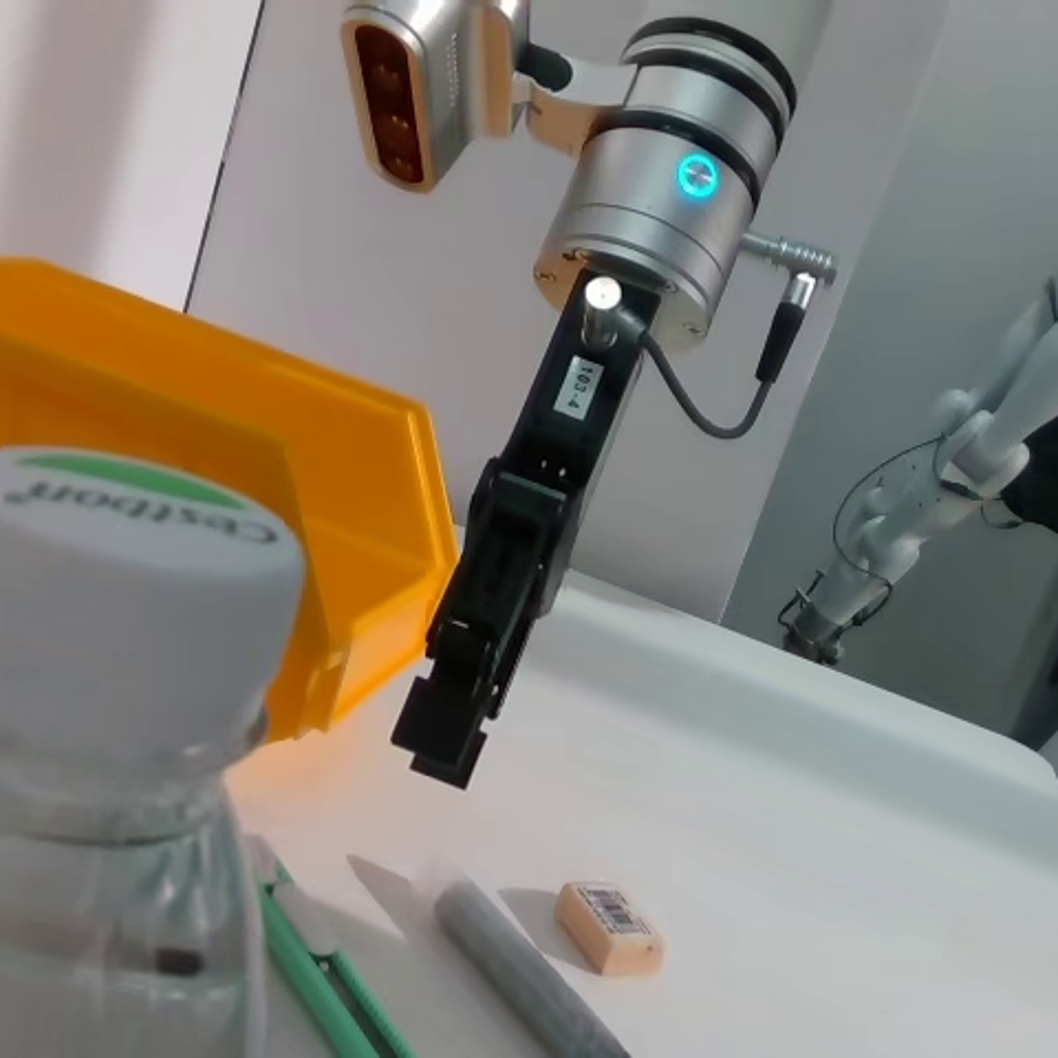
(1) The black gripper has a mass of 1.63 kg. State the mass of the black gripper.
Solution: The black gripper has a mass of 1.63 kg.
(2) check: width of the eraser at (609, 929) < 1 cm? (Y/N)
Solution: N.
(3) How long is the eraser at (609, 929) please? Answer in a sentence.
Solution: The longest side of the eraser at (609, 929) is approximately 3.6 cm.
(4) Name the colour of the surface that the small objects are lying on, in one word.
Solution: White
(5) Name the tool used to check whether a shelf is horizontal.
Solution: A spirit level
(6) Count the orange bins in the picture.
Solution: There is one orange bin.
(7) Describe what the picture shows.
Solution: A silver robot arm with a black gripper reaches over a white surface holding a clear bottle with a white cap, an orange bin, a green tool, a grey rod and a small peach-coloured block, with another robot arm in the background.
